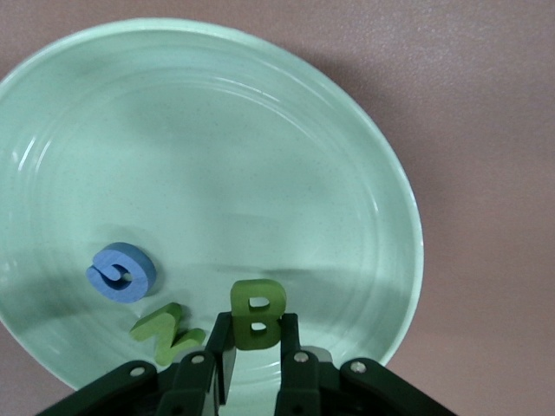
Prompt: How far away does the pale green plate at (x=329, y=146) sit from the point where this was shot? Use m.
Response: Around 0.138 m.

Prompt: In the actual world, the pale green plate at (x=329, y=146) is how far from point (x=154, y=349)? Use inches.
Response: 5.7 in or so.

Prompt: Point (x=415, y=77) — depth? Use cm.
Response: Point (x=415, y=77) sits about 13.1 cm away.

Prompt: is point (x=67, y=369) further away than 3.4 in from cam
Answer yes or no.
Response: Yes

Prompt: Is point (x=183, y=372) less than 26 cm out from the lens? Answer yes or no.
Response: Yes

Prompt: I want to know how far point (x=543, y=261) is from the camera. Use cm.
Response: Roughly 15.6 cm.

